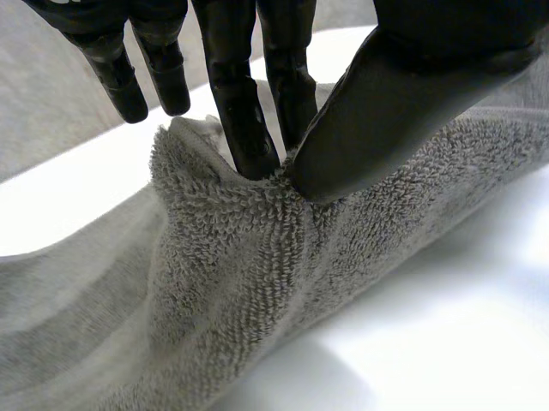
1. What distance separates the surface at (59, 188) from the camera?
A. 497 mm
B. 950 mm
A
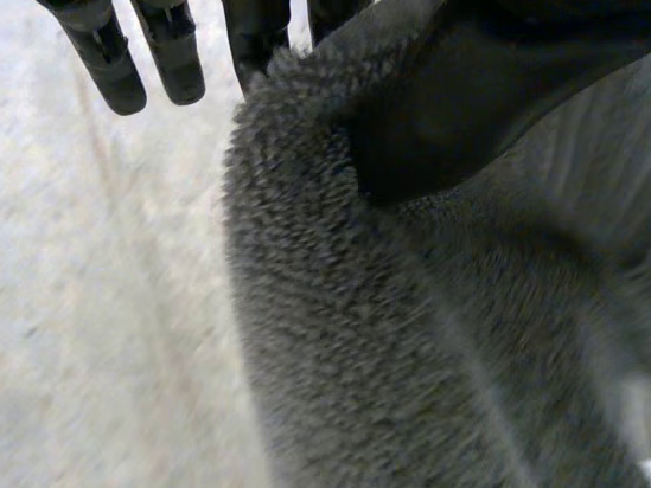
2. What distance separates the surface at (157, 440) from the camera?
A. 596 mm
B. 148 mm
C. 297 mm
A
